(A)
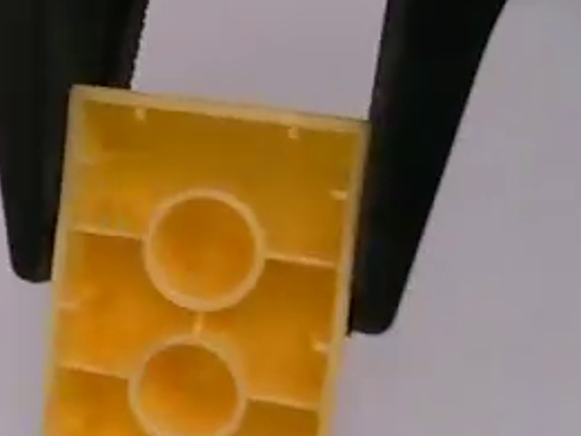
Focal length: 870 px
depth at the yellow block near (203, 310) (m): 0.092
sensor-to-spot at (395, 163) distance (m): 0.086
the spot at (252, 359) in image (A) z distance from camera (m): 0.096
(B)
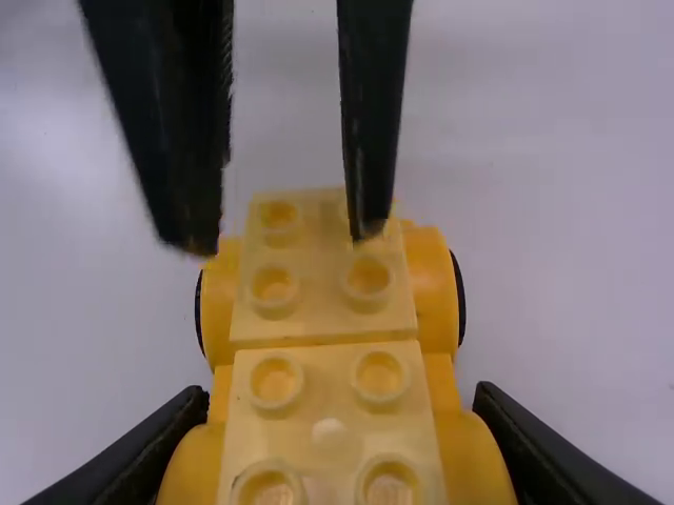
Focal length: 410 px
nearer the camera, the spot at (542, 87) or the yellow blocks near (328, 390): yellow blocks near (328, 390)
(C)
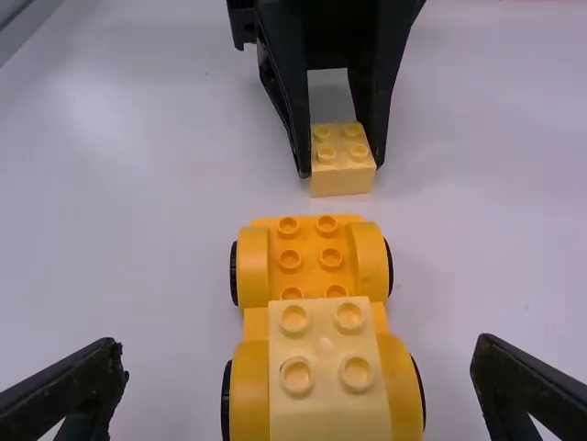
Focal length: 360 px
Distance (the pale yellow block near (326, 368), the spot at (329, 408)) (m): 0.010
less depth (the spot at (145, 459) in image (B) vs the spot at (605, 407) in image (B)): spot at (145, 459) in image (B)
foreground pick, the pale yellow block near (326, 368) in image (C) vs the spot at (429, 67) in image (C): pale yellow block near (326, 368) in image (C)
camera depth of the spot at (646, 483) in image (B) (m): 0.089
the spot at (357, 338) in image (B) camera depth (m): 0.070
